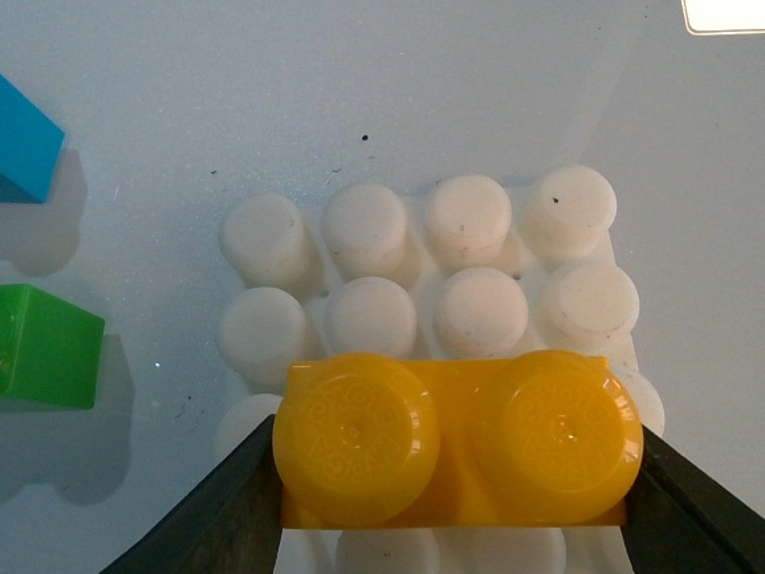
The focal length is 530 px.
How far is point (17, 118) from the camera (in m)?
0.18
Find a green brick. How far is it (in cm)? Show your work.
Location: (39, 342)
Endpoints: (30, 400), (42, 290)
Size in the image = sqrt((42 - 30)^2 + (400 - 290)^2) = 111 px
Physical size ≈ 3.0 cm
Distance = focal length * physical size / size in the image = 530 * 3.0 / 111 = 14.3 cm
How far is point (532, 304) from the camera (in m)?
0.15
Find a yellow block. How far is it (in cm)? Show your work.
Location: (528, 440)
Endpoints: (273, 442), (642, 437)
Size in the image = sqrt((642 - 273)^2 + (442 - 437)^2) = 369 px
Physical size ≈ 5.5 cm
Distance = focal length * physical size / size in the image = 530 * 5.5 / 369 = 7.9 cm
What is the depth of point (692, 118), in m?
0.20
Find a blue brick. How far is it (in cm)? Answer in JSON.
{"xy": [19, 142], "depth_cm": 18.0}
